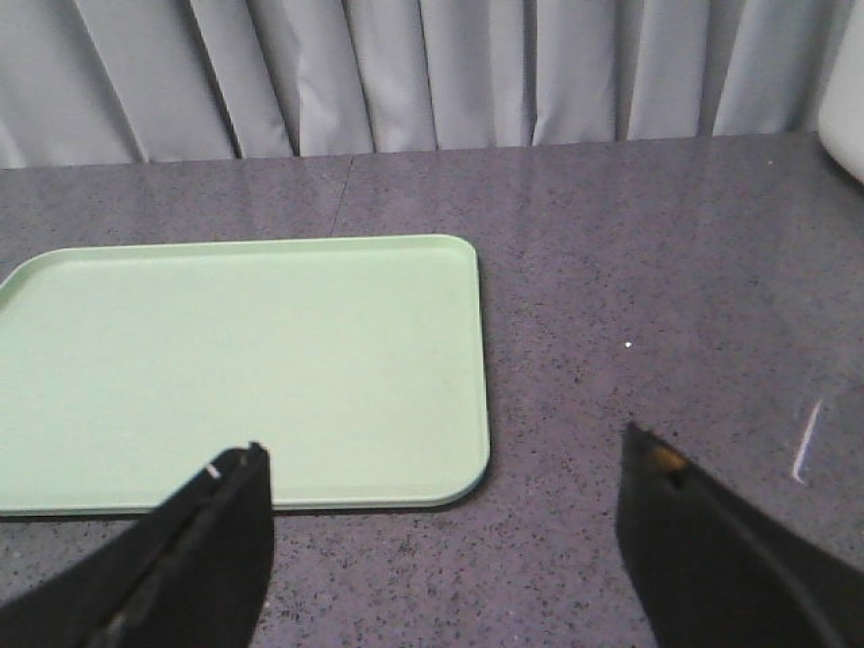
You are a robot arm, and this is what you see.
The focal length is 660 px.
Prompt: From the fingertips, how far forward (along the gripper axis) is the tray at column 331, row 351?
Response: 31.6 centimeters

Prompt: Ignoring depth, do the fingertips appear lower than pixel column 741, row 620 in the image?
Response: No

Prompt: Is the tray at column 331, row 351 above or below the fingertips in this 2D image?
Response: Above

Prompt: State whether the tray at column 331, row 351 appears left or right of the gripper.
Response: Left

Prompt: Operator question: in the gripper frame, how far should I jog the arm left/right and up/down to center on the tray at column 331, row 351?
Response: 7.1 centimeters left, 11.6 centimeters down

